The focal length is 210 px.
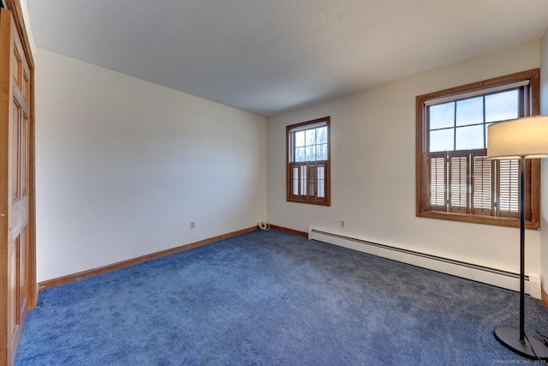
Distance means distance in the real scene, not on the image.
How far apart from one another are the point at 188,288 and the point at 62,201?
171cm

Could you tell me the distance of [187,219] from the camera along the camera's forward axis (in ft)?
11.4

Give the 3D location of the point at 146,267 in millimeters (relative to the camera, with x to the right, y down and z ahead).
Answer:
(-1659, 1095, 2779)

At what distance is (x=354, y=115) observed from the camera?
11.3 feet

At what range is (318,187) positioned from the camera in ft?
13.1

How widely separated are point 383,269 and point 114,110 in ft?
13.0

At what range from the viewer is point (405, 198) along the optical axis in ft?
9.61

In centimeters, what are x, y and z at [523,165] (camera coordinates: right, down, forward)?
(170, -12, 145)

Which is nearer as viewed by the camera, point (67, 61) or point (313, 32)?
point (313, 32)

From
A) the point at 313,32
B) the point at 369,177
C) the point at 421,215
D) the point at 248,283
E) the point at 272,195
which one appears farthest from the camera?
the point at 272,195

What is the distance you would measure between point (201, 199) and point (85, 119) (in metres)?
1.83

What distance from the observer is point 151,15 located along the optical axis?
5.82 feet

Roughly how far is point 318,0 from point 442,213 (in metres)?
2.68

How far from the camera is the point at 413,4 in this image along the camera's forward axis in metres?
1.66

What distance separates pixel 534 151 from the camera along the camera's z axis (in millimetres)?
1307

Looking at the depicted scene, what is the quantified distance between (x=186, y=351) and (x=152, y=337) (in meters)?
0.33

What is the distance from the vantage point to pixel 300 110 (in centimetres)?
416

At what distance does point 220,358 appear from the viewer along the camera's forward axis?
139cm

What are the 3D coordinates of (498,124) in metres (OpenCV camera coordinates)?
(1.53, -0.40, 1.45)

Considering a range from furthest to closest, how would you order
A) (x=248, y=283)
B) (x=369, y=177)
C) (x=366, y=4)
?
1. (x=369, y=177)
2. (x=248, y=283)
3. (x=366, y=4)

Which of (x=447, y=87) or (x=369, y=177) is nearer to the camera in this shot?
(x=447, y=87)

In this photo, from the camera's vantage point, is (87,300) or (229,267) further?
(229,267)

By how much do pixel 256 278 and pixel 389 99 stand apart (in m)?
3.01
